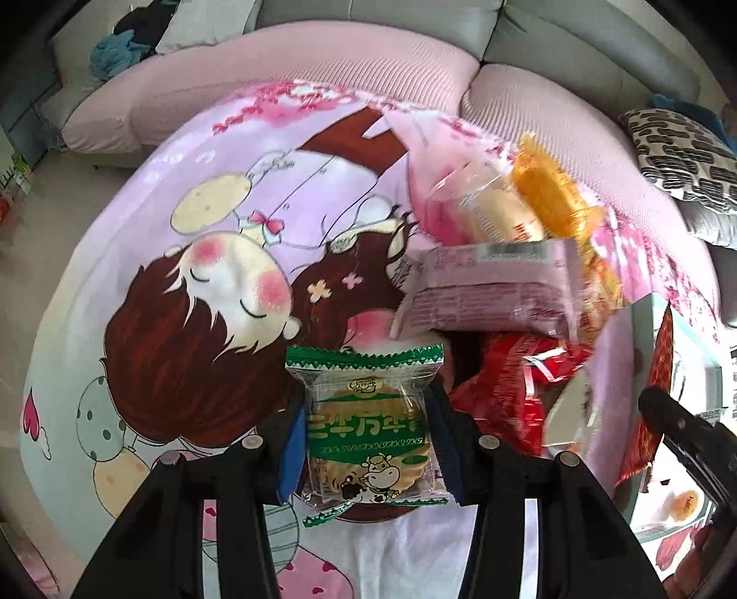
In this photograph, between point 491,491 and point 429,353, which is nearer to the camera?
point 491,491

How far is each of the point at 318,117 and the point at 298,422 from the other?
272mm

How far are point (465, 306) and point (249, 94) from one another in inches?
13.94

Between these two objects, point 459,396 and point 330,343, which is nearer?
point 459,396

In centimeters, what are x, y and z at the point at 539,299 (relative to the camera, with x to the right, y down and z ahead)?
(7.9, -0.8, 11.3)

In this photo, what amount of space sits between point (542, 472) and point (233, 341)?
161 mm

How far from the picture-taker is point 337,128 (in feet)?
0.718

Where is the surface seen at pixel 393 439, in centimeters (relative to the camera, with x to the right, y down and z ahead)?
(1.0, 4.7, 10.1)

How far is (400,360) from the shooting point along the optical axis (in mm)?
113

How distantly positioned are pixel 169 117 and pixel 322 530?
70.2cm

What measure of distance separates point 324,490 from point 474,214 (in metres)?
0.173

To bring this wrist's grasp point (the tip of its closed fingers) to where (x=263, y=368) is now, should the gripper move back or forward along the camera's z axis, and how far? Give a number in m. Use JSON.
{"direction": "forward", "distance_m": 0.020}

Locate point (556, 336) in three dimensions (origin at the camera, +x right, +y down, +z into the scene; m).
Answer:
(0.089, 0.009, 0.112)

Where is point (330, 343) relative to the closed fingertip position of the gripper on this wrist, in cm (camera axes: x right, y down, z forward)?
(-2.0, -2.0, 2.8)

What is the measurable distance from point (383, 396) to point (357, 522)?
0.082 m

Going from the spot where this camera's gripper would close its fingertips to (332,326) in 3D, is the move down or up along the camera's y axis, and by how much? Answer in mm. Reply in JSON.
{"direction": "up", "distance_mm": 29}

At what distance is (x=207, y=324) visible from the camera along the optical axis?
152 mm

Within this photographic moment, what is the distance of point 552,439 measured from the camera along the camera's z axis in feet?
0.368

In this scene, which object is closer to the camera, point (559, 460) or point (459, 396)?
point (559, 460)

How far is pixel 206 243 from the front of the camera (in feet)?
0.537

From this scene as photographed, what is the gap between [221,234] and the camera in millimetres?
166

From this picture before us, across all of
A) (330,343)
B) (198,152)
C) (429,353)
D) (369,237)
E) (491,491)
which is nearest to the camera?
(491,491)

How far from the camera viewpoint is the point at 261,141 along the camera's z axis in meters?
0.206

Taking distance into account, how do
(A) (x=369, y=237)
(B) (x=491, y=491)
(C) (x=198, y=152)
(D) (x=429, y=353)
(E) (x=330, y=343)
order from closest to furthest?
(B) (x=491, y=491), (D) (x=429, y=353), (E) (x=330, y=343), (A) (x=369, y=237), (C) (x=198, y=152)

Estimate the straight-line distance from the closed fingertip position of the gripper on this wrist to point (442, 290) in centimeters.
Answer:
6.3

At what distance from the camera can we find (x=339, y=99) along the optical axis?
0.813 ft

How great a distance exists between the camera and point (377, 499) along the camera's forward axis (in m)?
0.094
